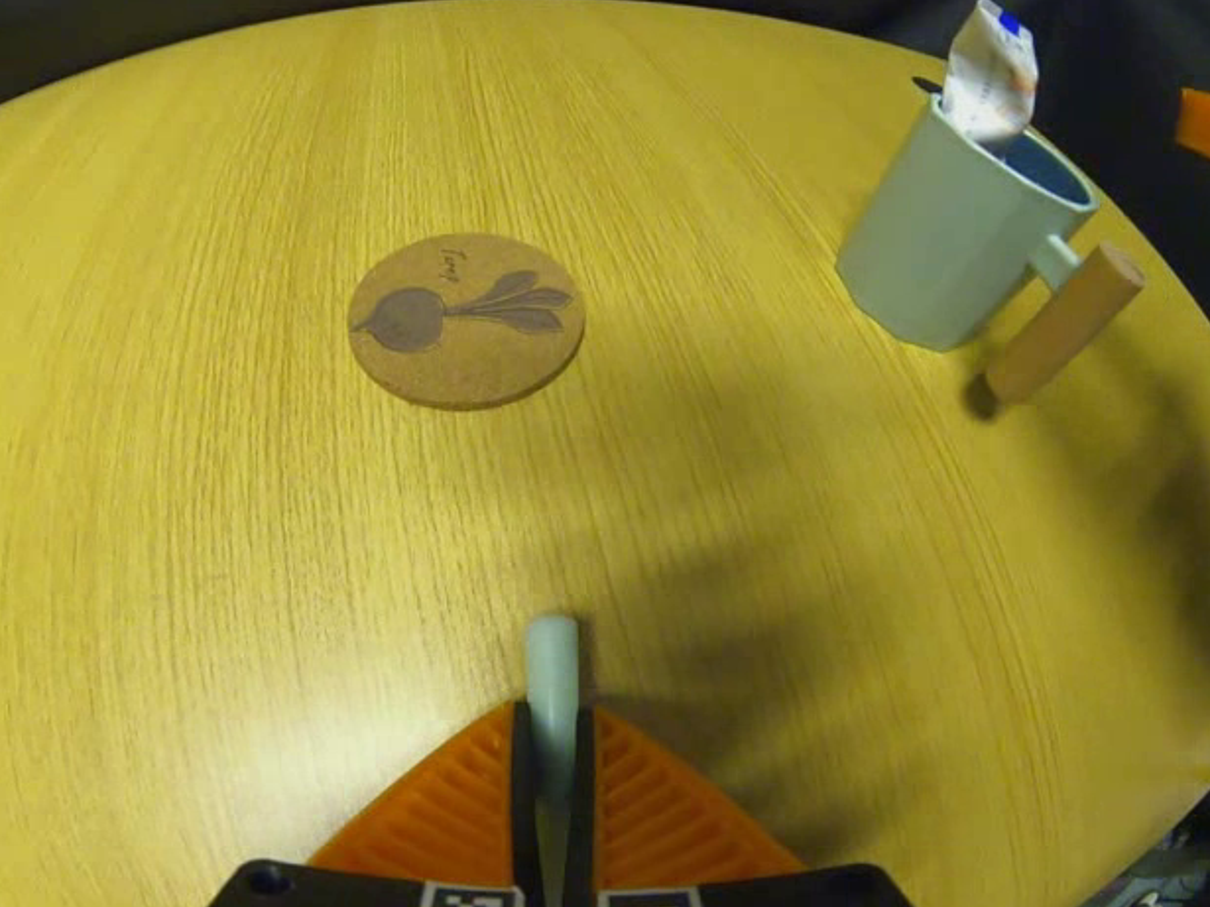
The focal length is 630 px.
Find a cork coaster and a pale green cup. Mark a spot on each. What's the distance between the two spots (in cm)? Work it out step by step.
Cork coaster: pixel (467, 321), depth: about 20.2 cm
Pale green cup: pixel (943, 246), depth: about 18.9 cm
Difference across the image: about 17.5 cm
Depth difference = 20.2 - 18.9 = 1.3 cm
Total distance = sqrt(difference across the image^2 + depth difference^2) = sqrt(17.5^2 + 1.3^2) = 17.5 cm
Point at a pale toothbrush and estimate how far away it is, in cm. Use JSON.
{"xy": [551, 654], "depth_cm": 14.6}
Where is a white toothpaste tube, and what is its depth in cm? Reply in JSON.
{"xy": [994, 73], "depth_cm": 14.8}
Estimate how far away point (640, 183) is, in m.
0.26
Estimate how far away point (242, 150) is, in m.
0.26
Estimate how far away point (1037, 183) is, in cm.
18.1
